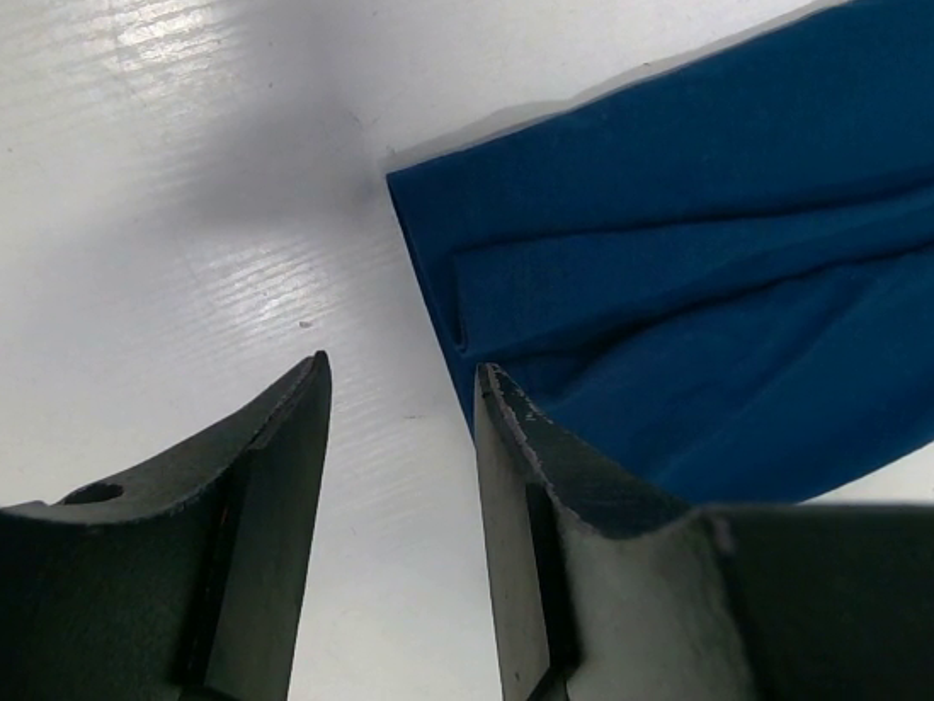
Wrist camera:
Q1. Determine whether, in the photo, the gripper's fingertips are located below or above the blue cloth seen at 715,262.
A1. below

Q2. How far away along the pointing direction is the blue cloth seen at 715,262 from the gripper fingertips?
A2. 3.5 inches

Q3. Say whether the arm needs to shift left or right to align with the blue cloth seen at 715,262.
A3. right

